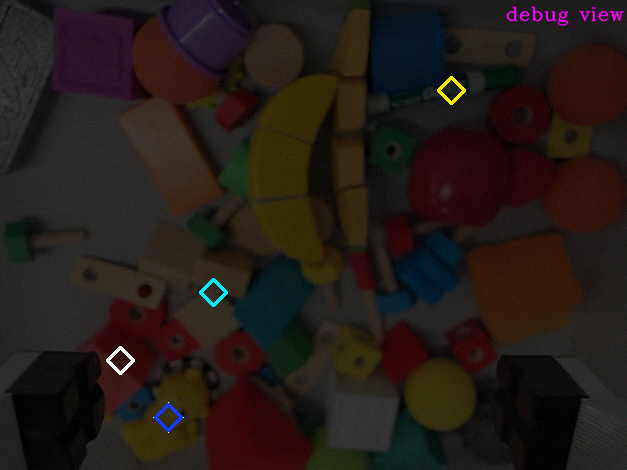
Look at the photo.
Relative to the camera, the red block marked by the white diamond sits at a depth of 41.9 centimeters.
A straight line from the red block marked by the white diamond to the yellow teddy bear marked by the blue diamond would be 6.7 centimeters long.
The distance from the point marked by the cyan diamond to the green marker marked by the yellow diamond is 25.0 centimeters.
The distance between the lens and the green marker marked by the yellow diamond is 38.6 centimeters.
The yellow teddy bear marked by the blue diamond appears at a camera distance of 43.8 centimeters.
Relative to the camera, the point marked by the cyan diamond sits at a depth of 42.9 centimeters.
